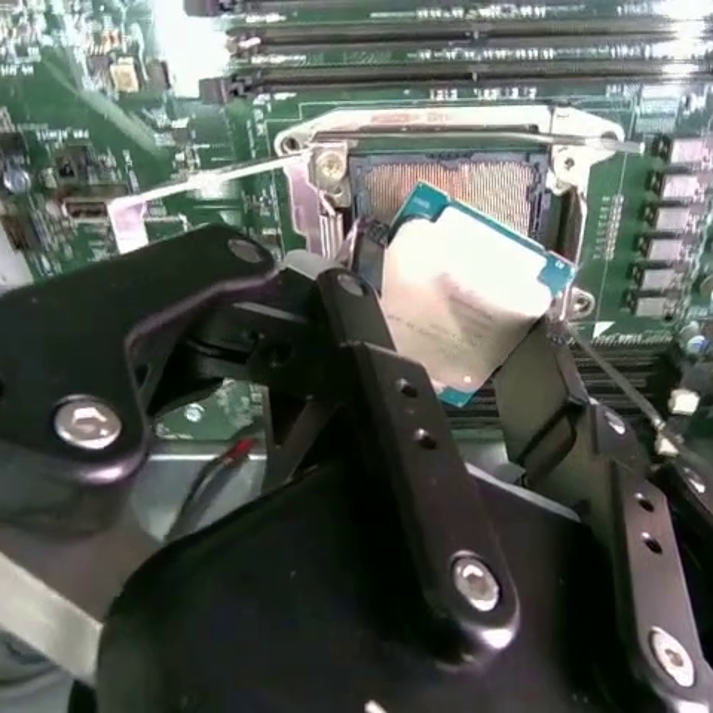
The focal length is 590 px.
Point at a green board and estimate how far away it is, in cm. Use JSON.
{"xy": [67, 106], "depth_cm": 17.1}
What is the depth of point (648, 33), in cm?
15.6
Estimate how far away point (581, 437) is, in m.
0.120
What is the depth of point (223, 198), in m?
0.185
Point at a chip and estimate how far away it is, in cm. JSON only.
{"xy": [474, 282], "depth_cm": 14.8}
